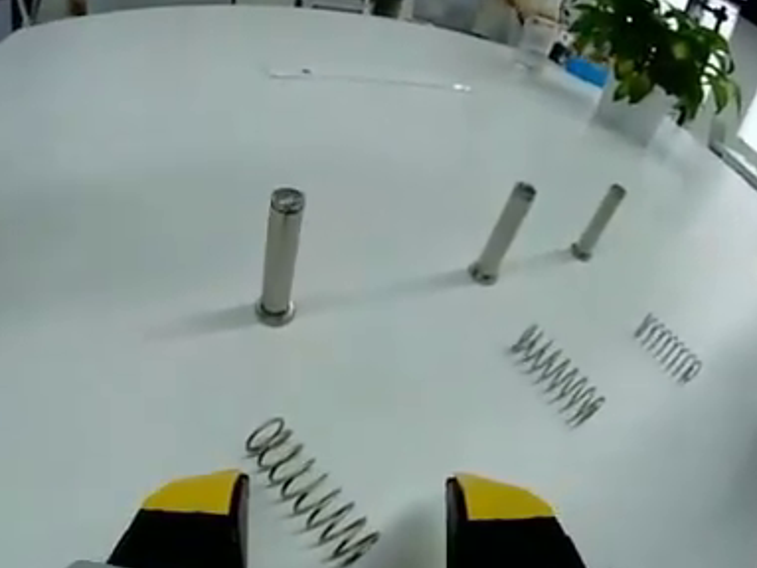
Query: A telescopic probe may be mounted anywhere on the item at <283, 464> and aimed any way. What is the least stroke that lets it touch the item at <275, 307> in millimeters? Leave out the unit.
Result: 44
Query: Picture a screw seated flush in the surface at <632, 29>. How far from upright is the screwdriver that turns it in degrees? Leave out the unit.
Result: 82
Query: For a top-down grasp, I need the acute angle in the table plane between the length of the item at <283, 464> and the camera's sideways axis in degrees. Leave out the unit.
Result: 47
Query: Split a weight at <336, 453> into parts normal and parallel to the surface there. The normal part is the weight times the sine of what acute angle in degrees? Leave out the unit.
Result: 90
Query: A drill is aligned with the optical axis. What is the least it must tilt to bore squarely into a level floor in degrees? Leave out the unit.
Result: 48
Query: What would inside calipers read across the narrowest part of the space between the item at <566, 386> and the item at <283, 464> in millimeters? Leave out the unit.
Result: 105
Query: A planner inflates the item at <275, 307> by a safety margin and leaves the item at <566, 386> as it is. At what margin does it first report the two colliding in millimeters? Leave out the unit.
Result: 104
